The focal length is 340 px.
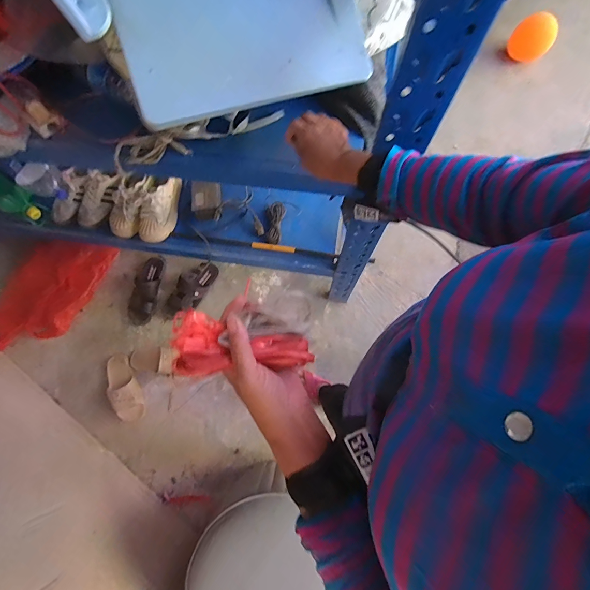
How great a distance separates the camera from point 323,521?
0.974 feet

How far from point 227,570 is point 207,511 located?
468 millimetres

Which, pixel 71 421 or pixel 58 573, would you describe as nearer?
pixel 58 573

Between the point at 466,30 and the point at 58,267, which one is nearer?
the point at 466,30

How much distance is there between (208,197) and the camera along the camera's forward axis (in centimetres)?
101.6

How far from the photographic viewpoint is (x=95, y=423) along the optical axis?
121.7 cm

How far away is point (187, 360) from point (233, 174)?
427 mm

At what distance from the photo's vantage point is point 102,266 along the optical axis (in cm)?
133.5

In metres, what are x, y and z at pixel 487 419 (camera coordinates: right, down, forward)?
(0.104, 0.067, 0.187)

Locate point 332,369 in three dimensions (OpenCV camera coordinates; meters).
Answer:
(0.135, 0.270, 1.243)

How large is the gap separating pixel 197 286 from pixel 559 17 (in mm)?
2112

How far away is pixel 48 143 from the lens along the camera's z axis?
625 millimetres

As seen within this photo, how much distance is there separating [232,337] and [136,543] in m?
0.944

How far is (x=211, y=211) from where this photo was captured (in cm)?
100.3

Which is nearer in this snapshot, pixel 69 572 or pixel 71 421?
pixel 69 572

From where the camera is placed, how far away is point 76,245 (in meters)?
1.311

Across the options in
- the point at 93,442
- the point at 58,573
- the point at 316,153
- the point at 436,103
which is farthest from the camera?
the point at 93,442

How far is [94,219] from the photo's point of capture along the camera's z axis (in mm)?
1035

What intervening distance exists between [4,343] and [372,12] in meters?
1.554

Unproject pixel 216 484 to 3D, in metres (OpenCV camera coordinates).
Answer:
(-0.272, 0.649, 1.181)

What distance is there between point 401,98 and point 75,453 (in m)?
1.265

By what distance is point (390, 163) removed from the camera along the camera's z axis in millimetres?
409

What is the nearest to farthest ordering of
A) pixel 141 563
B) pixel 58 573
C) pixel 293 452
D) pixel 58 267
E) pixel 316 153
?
pixel 293 452, pixel 316 153, pixel 58 573, pixel 141 563, pixel 58 267
